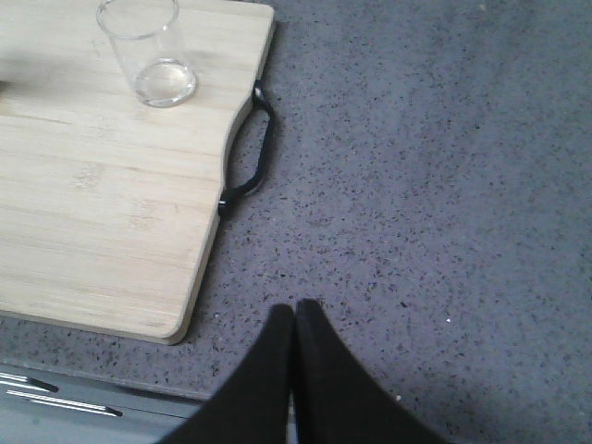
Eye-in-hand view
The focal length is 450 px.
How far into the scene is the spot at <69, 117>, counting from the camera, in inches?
12.2 inches
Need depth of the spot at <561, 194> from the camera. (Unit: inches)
12.0 inches
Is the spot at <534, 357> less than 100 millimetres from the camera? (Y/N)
N
